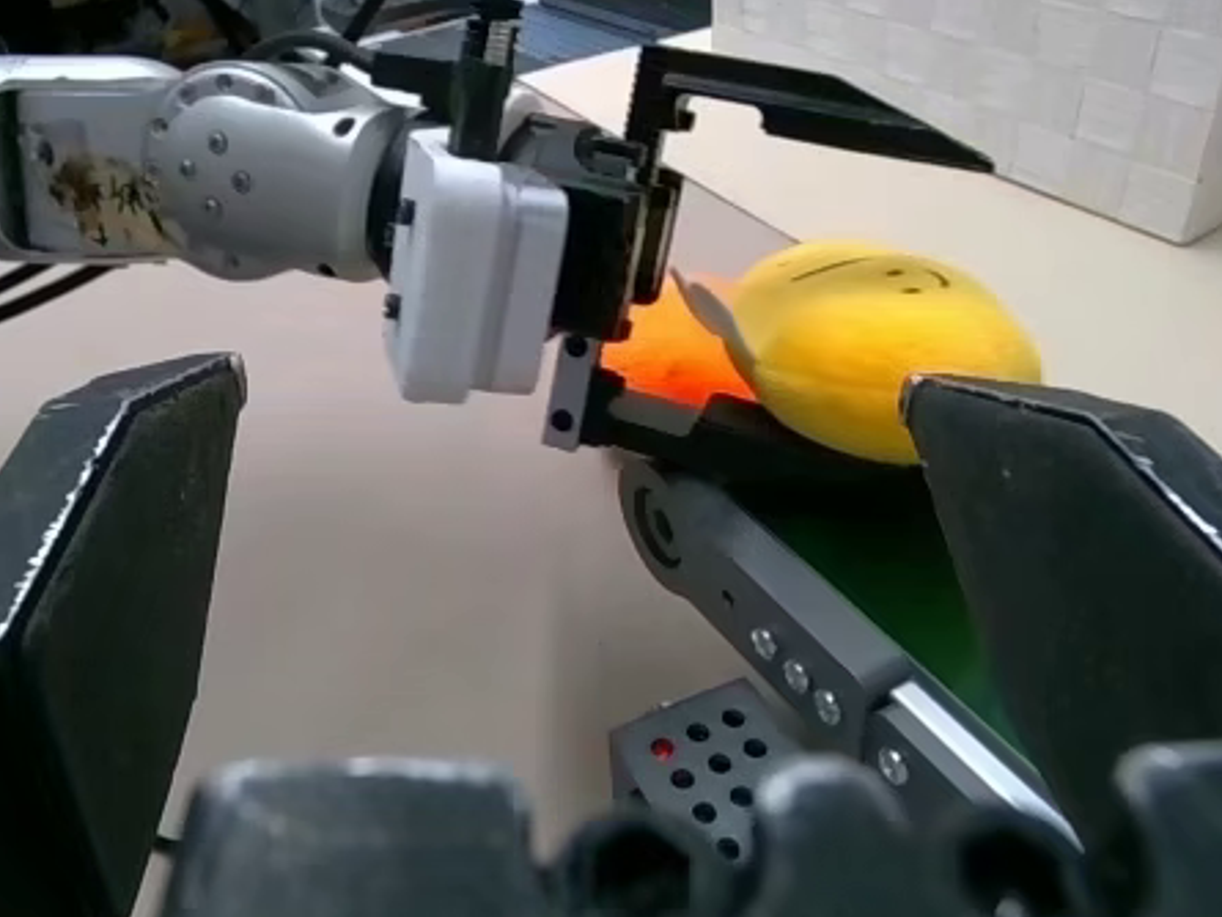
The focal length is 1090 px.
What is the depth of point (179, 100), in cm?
27.5
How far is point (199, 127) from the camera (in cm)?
27.1
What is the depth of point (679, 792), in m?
0.24
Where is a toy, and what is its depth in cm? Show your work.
Pixel: (827, 325)
Opposite edges: (760, 395), (953, 269)
Span in pixels = √((953 - 760)² + (395 - 269)²) = 230 px
Actual span ≈ 5.9 cm
Distance from the camera = focal length · actual span / span in pixels = 1090 · 5.9 / 230 = 28.0 cm
